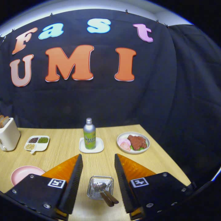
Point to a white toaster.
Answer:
(5, 134)

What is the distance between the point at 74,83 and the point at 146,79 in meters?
0.528

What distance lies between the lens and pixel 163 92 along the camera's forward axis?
70.0cm

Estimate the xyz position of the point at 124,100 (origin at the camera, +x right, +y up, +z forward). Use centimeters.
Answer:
(10.6, 9.0, 76.5)

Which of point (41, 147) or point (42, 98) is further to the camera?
point (42, 98)

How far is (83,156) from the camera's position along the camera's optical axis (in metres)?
0.453

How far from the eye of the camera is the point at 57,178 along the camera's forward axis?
2.41 inches

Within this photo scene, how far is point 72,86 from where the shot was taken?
0.649 m

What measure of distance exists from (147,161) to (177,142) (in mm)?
412

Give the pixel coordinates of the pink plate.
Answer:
(24, 174)

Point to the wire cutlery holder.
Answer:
(100, 186)

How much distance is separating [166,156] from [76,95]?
743 mm

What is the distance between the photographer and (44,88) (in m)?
0.609

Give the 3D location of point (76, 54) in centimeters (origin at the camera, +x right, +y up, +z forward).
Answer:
(-21.2, 43.5, 54.2)

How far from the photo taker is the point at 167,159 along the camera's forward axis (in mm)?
421

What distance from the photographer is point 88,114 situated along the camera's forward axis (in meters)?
0.773

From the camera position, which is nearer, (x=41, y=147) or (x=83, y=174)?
(x=83, y=174)

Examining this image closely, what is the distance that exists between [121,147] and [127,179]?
0.461 m

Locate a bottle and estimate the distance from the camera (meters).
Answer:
[89,134], 0.459 meters

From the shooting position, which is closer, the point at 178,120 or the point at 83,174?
the point at 83,174

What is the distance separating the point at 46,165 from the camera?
341mm
